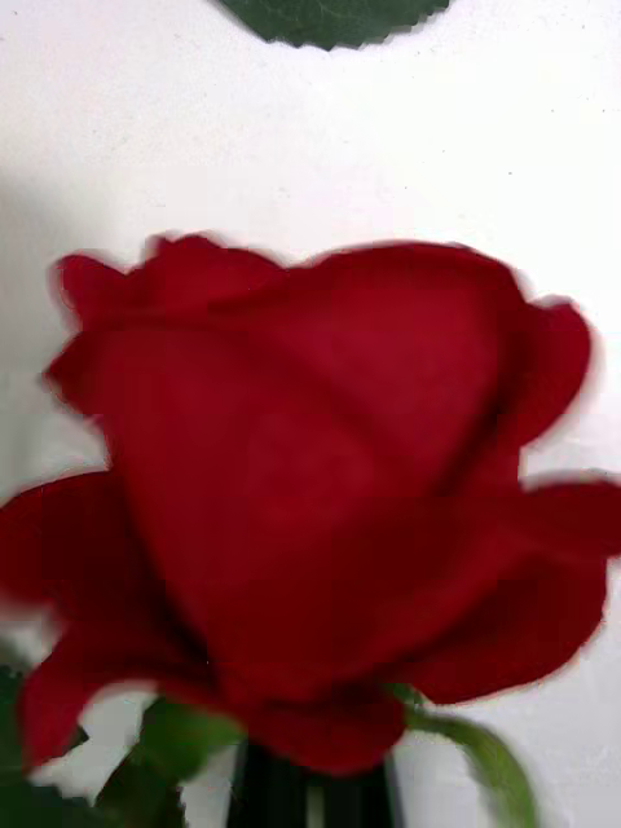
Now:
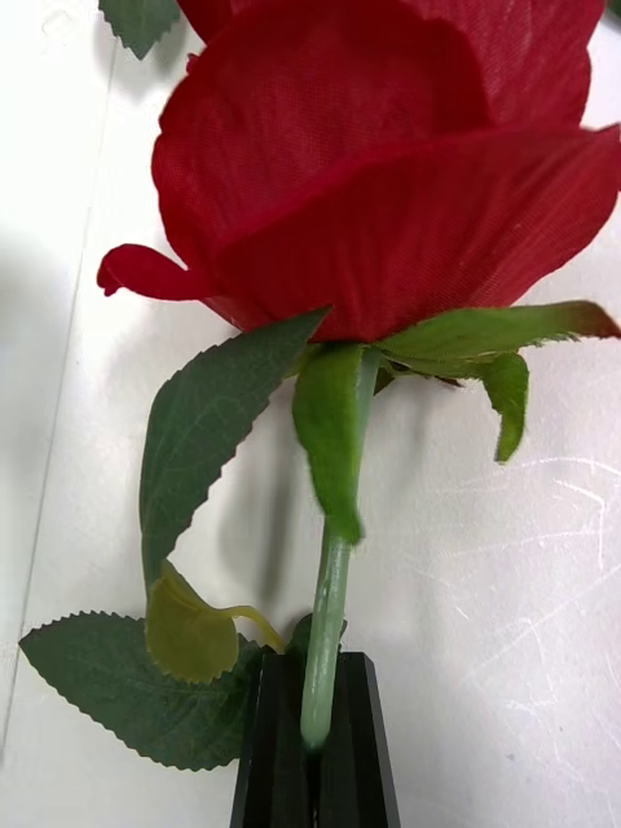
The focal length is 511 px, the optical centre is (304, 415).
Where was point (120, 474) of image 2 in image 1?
out of view
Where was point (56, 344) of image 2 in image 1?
out of view
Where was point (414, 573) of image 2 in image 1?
out of view
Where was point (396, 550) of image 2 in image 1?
out of view
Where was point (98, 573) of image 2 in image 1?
out of view
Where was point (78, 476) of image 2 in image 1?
out of view
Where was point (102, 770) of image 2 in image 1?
out of view
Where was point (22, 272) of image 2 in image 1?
out of view
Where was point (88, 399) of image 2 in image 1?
out of view
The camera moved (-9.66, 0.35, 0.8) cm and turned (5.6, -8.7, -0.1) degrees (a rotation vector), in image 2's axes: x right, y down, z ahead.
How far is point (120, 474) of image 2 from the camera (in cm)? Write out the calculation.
Same point in image 1: out of view, so can't triangulate
Estimated depth ≈ 12.6 cm
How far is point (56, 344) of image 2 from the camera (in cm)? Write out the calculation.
Same point in image 1: out of view, so can't triangulate
Estimated depth ≈ 13.5 cm
